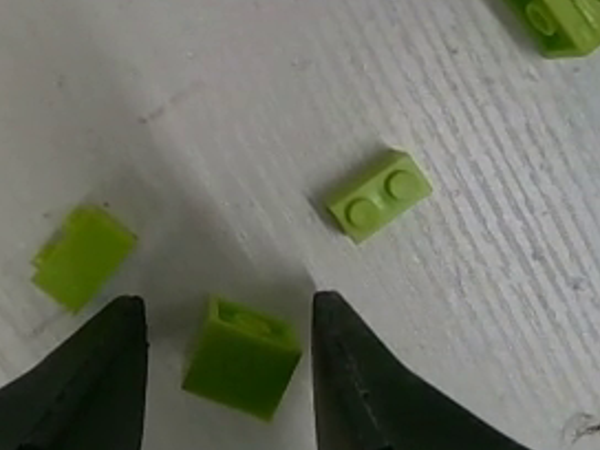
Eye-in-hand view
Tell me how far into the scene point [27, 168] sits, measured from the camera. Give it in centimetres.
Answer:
Maybe 14.6 cm.
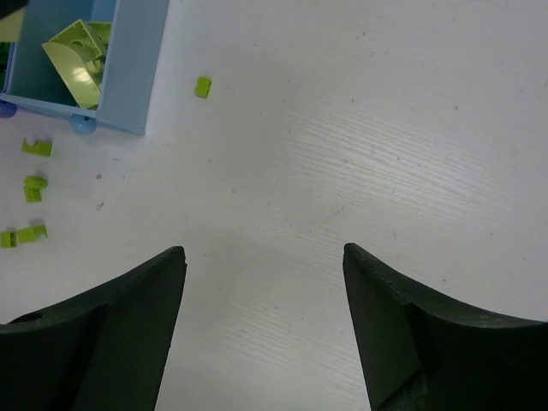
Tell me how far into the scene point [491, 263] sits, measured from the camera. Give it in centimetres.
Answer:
Maybe 28.5 cm.
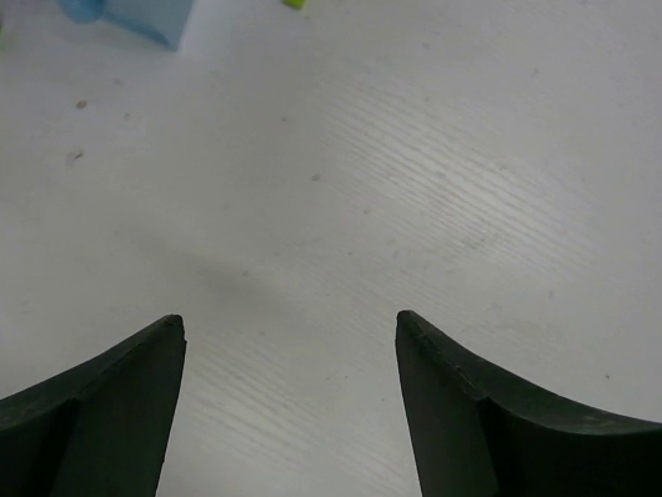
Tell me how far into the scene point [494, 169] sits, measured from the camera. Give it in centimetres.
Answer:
Maybe 27.0 cm.
